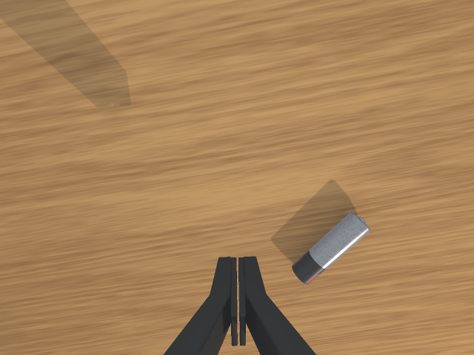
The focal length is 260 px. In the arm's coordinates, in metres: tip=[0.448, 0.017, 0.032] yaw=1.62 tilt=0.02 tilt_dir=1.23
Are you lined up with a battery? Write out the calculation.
Battery: pixel (330, 248)
Spot straight below the gripper: (235, 219)
Error right in the image ~ 0.053 m
Error up in the image ~ -0.014 m
Image right, in the arm's axes = (cos(yaw), sin(yaw)) = (cos(1.62), sin(1.62)) = (-0.049, 0.999)
Image up, in the arm's axes = (-sin(yaw), cos(yaw)) = (-0.999, -0.049)
Move = error right * image right + error up * image up = 0.053 * (-0.049, 0.999) + (-0.014) * (-0.999, -0.049) = (0.011, 0.054) m
New position = tip + move = (0.448, 0.017) + (0.011, 0.054) = (0.459, 0.071) m
Distance to move = sqrt(0.011**2 + 0.054**2) = 0.055 m
Lined up (within 0.02 m)? 0.055 >= 0.02, so no
